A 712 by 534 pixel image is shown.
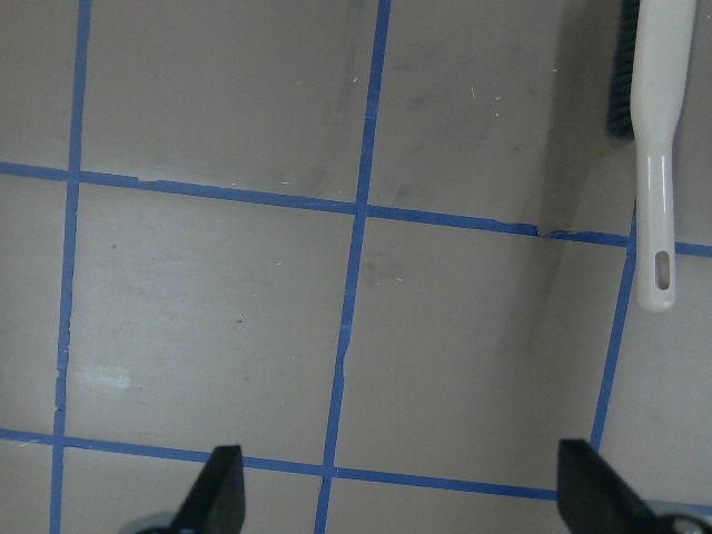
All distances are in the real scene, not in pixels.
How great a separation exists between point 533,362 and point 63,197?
43.2 cm

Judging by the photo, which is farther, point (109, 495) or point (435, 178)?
point (109, 495)

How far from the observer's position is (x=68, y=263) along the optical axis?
44.6cm

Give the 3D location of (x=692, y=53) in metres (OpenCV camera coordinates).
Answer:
(0.277, -0.178, 0.425)

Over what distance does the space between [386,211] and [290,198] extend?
0.270 ft

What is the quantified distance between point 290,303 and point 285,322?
1.8cm

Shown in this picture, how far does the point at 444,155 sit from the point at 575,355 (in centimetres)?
21.3

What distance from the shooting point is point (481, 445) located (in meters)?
0.471

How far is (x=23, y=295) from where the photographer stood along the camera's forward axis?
450mm

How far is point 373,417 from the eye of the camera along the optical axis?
467 millimetres

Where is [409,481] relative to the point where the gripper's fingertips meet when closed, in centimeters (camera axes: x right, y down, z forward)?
(3.6, 13.8, 31.5)

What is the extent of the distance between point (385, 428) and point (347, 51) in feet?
1.076

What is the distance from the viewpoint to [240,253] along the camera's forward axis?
1.461 ft

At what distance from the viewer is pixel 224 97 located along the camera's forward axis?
0.428m

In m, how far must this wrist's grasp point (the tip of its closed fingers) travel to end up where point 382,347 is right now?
0.298

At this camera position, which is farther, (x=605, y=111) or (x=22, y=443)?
(x=22, y=443)

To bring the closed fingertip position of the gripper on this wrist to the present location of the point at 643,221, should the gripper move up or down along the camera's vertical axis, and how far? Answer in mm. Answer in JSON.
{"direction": "up", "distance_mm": 92}

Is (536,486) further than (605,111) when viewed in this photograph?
Yes

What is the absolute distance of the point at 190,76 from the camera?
425 millimetres

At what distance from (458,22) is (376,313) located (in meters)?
0.251

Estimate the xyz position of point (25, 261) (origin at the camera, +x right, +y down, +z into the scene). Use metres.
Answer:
(-0.288, -0.006, 0.446)

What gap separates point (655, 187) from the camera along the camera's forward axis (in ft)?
1.219

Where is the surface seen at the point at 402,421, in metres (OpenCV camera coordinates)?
(0.040, 0.138, 0.467)

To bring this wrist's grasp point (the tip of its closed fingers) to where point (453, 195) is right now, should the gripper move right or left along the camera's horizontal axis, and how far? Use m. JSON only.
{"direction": "right", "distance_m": 0.069}

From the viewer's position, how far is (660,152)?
37.6cm
